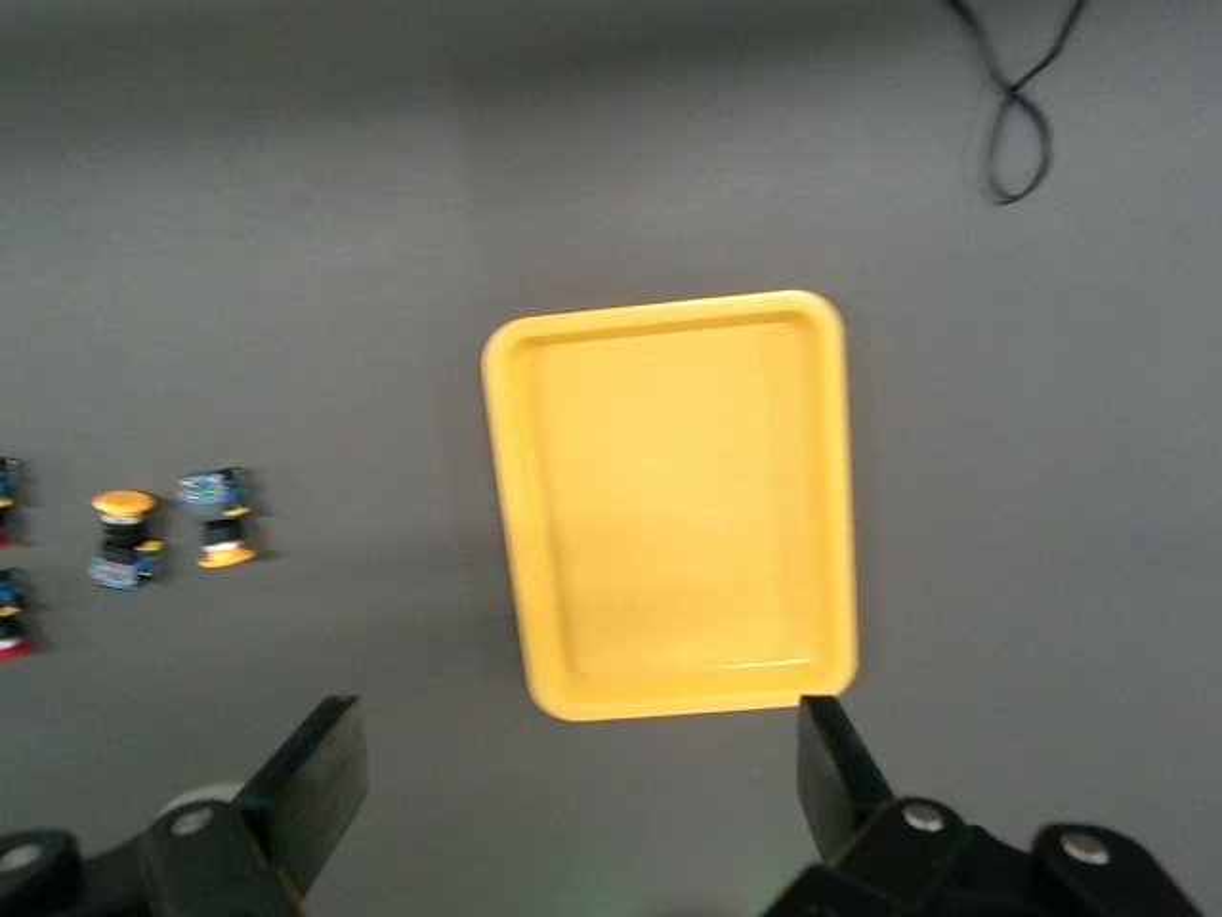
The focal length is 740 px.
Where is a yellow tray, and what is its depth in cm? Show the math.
Pixel: (673, 434)
Opposite edges: (657, 304), (699, 711)
Size in the image = √((699 - 657)² + (711 - 304)²) = 409 px
Actual size ≈ 33.4 cm
Distance from the camera = focal length · actual size / size in the image = 740 · 33.4 / 409 = 60.4 cm
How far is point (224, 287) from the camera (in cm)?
58.4
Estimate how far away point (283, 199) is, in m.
0.57
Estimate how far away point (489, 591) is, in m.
0.63
